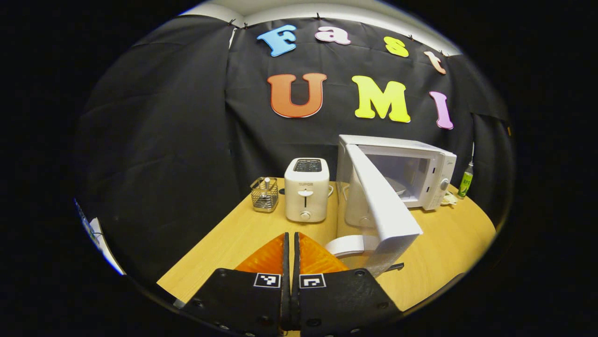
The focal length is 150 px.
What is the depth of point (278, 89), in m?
0.674
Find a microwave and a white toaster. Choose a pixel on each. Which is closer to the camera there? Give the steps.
Microwave: at (409, 184), depth ≈ 45.3 cm
White toaster: at (306, 174), depth ≈ 39.1 cm
Depths: 39.1 < 45.3
Closer to the camera: white toaster
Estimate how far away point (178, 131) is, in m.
0.485
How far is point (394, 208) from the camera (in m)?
0.099
